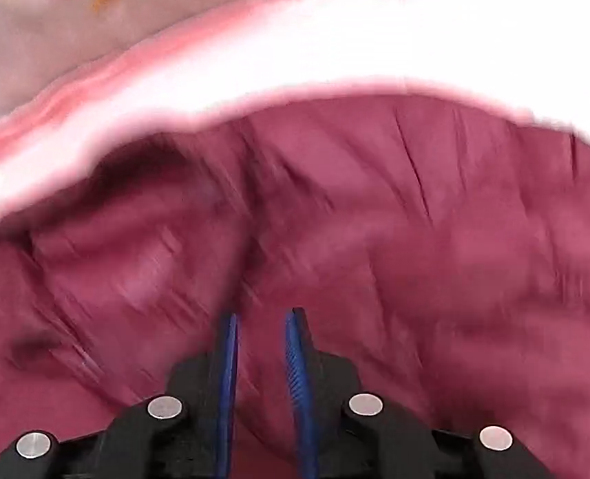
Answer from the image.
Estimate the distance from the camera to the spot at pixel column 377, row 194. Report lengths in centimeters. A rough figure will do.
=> 17 cm
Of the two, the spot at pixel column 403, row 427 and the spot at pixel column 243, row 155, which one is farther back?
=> the spot at pixel column 243, row 155
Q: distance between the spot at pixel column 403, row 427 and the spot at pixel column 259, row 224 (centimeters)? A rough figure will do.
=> 13 cm
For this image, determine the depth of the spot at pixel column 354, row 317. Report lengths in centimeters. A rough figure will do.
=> 15 cm
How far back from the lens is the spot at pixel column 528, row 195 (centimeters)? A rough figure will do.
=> 15 cm
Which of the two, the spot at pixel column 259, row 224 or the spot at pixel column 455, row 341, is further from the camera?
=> the spot at pixel column 259, row 224
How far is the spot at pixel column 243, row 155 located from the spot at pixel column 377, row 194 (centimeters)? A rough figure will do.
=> 6 cm
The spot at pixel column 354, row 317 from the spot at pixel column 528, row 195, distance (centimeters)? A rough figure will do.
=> 8 cm
